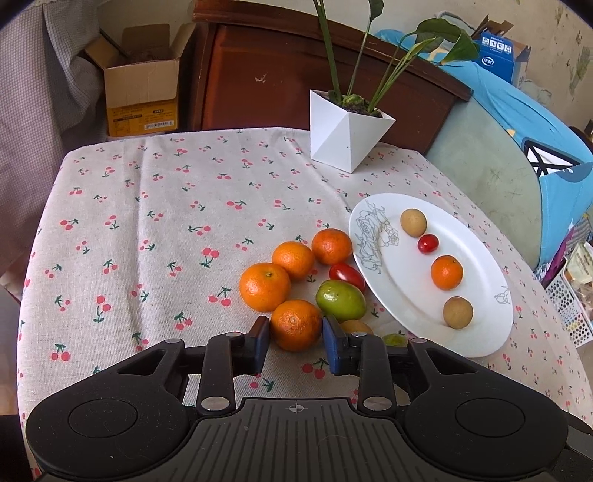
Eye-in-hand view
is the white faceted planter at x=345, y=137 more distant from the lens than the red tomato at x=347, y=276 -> yep
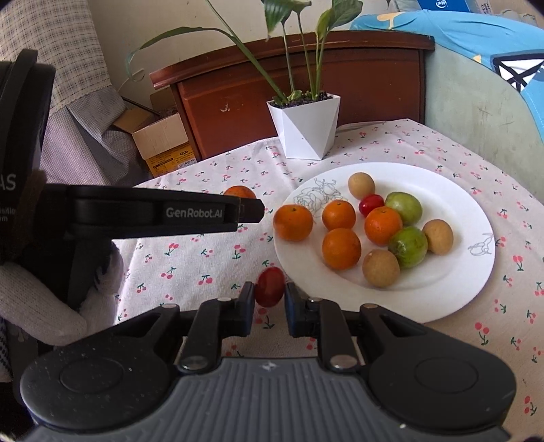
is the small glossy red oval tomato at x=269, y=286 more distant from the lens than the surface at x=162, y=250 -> nope
